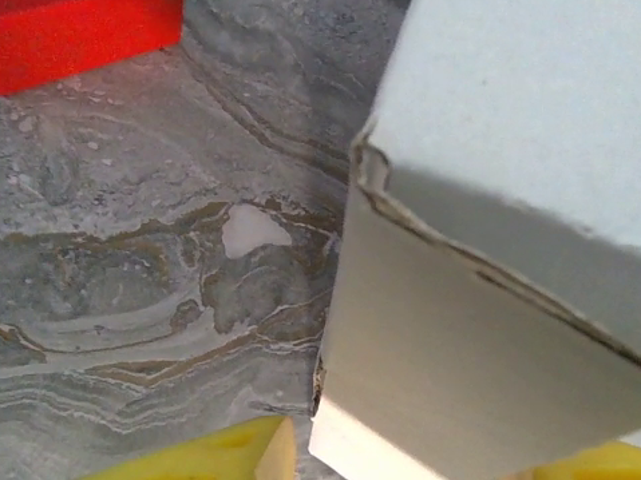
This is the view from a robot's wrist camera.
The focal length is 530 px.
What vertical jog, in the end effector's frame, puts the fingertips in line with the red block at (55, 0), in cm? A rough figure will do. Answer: Up: 7 centimetres
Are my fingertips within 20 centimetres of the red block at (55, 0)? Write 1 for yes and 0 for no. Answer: 1
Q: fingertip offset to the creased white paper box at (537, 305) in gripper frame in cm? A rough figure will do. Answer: Right: 1 centimetre, then up: 5 centimetres, then back: 3 centimetres
